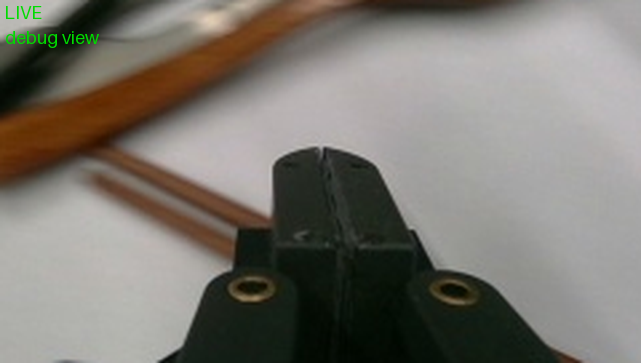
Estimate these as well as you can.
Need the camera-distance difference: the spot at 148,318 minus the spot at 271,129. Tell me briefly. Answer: Looks like -2.3 cm.
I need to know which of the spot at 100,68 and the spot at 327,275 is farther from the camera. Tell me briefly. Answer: Looks like the spot at 100,68.
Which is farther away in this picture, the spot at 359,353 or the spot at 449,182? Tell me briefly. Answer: The spot at 449,182.
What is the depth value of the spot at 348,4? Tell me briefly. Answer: It's 14.7 cm away.
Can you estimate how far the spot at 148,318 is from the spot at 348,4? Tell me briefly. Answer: Just about 9.0 cm.
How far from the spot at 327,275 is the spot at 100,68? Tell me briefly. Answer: I'd say 10.0 cm.
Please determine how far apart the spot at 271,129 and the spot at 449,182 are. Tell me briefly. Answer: I'd say 4.4 cm.
